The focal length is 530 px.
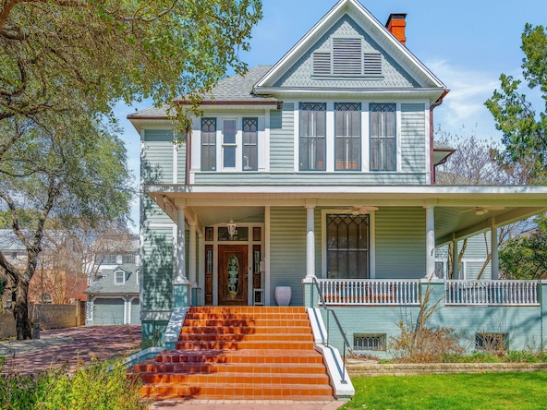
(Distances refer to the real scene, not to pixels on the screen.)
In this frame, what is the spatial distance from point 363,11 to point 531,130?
8045 millimetres

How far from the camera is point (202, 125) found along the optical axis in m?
15.4

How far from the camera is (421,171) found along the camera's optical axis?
15170mm

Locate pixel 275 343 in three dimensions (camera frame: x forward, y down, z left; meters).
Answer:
(11.45, 3.01, -0.05)

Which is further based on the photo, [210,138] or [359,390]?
[210,138]

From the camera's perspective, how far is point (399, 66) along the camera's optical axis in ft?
50.4

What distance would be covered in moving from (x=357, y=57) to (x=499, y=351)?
8.78m

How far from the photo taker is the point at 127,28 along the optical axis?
29.9 feet

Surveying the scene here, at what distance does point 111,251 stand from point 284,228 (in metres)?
34.0

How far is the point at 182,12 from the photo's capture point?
30.3 feet

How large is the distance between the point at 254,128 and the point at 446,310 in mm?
7244

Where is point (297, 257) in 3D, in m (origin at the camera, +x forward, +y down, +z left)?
(15.48, 1.53, -0.69)

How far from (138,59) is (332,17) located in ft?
24.0

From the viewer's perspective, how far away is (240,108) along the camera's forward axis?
1523 centimetres

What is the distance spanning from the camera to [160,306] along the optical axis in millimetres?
15934

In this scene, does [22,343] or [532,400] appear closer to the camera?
[532,400]

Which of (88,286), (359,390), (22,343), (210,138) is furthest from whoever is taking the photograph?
(88,286)

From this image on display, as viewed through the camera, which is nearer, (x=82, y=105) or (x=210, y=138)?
(x=82, y=105)

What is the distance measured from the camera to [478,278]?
71.5ft

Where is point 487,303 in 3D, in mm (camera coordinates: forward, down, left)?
(13016, 2425, -5273)

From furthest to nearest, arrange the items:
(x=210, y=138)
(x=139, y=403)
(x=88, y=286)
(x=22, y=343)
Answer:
(x=88, y=286) → (x=22, y=343) → (x=210, y=138) → (x=139, y=403)

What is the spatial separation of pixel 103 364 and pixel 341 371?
4.33 meters

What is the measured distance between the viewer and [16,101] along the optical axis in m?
11.9
